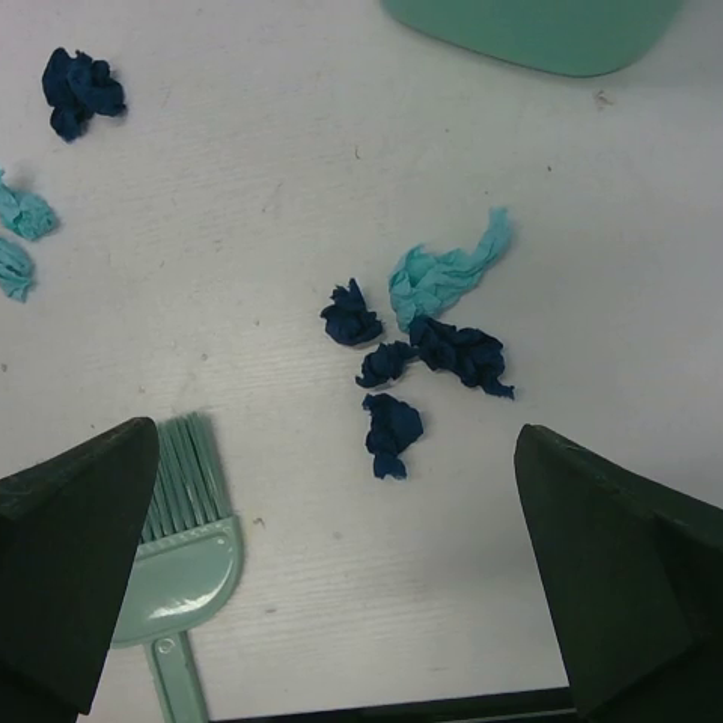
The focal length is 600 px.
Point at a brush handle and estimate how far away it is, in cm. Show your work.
Location: (167, 654)
Opposite edges: (155, 688), (197, 676)
Apparent size = sqrt((197 - 155)^2 + (688 - 676)^2) = 44 px
True size ≈ 2.5 cm
Distance from the camera = focal length * true size / apparent size = 600 * 2.5 / 44 = 34.1 cm
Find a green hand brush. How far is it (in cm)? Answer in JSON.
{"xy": [189, 564], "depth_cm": 33.9}
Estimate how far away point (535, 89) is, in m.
0.344
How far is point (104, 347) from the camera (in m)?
0.362
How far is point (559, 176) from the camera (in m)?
0.337
